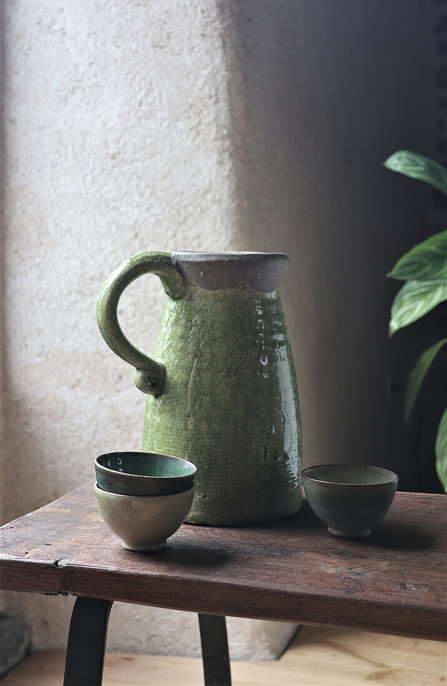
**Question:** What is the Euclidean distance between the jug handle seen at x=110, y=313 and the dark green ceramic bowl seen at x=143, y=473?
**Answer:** I get 6.3 in.

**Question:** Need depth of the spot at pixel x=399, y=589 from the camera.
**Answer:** Depth: 30.8 in.

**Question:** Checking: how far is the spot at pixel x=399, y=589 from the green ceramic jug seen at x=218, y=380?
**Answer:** Roughly 10.3 in in a straight line.

